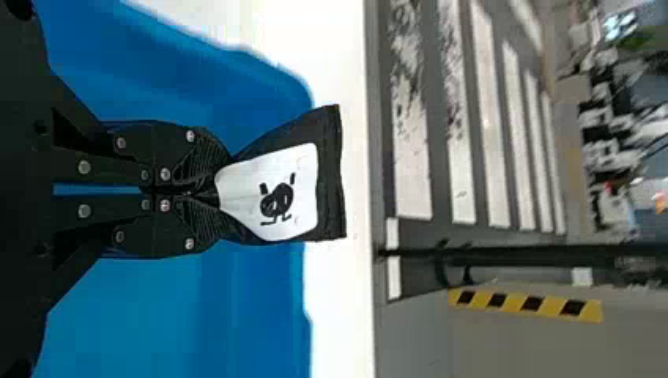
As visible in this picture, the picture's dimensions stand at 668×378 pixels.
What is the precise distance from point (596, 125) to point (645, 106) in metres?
0.621

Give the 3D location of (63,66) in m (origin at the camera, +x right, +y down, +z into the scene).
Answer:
(-0.188, -0.083, 0.232)

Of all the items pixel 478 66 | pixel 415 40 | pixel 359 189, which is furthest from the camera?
pixel 478 66

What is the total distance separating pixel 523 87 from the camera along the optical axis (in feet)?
14.613

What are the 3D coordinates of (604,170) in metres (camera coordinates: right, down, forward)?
(4.222, -0.268, 5.389)

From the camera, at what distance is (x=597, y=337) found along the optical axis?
1715 mm

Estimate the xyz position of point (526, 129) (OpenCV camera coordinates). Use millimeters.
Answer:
(2392, -735, 4321)

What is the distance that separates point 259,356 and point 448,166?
239.7 cm

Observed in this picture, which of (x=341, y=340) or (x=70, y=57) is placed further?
(x=341, y=340)

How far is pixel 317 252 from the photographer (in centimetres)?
38.9

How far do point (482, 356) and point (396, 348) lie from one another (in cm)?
69.3

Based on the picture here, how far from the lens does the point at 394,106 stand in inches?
80.48

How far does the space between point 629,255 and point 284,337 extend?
130.3 cm

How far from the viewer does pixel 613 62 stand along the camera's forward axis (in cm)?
539.5

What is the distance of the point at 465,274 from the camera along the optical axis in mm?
2416

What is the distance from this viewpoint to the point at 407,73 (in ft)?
7.221

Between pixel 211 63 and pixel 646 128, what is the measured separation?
22.313 feet

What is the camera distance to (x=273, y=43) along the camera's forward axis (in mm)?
379

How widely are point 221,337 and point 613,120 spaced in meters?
6.843

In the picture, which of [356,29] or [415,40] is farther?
[415,40]

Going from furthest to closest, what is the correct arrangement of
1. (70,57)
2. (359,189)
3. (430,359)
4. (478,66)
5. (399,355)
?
(478,66), (430,359), (399,355), (359,189), (70,57)

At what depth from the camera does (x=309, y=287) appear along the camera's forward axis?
373 millimetres

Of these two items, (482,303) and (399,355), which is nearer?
(399,355)
